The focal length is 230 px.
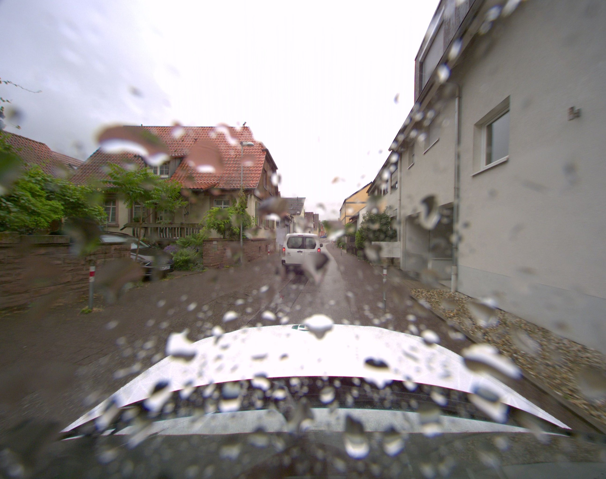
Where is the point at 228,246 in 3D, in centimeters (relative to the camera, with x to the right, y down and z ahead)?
(-386, 39, 1109)

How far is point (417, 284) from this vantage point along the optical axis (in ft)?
24.7

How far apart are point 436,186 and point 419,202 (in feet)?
5.59

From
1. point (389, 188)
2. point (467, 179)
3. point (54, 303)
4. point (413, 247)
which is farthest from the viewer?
point (389, 188)

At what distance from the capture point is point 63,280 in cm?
501

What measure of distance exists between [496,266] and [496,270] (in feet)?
0.30

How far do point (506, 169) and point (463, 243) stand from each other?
7.15 feet

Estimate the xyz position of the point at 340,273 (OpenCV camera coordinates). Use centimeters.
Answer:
(151, 156, 1020)

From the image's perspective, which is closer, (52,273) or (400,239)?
(52,273)

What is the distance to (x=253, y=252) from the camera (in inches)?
545

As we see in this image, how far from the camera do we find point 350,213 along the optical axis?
46785 mm

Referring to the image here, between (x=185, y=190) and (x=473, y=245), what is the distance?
1214 cm

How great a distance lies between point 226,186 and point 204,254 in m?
5.06

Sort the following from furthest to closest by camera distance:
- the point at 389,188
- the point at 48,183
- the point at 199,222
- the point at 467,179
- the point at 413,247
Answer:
1. the point at 389,188
2. the point at 199,222
3. the point at 413,247
4. the point at 48,183
5. the point at 467,179

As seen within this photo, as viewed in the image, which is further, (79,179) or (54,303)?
(79,179)

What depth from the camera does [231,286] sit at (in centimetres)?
707

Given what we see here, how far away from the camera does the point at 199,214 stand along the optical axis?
528 inches

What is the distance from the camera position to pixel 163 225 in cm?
1182

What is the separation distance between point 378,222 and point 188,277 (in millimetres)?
9677

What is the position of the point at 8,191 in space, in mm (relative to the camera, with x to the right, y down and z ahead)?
(-7344, -1134, 5573)

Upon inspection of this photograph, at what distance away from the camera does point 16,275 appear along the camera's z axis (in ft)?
14.3

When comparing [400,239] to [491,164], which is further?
[400,239]

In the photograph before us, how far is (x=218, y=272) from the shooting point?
9.70 meters
